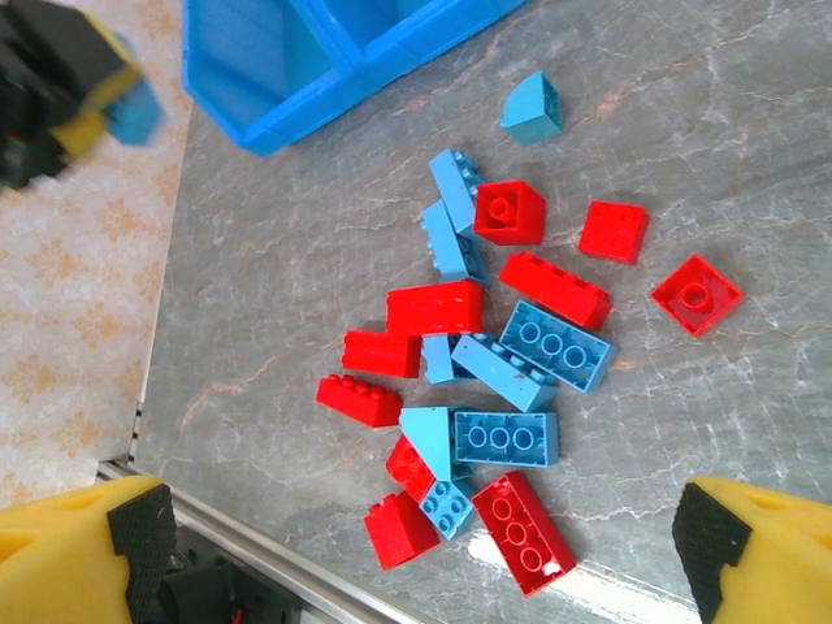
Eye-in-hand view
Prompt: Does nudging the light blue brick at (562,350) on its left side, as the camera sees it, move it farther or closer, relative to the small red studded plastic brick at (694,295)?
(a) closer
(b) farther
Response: (a)

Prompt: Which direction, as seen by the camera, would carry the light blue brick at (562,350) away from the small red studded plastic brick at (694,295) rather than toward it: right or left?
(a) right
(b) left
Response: (b)

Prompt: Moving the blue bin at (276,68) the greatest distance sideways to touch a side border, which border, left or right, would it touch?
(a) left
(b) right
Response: (b)

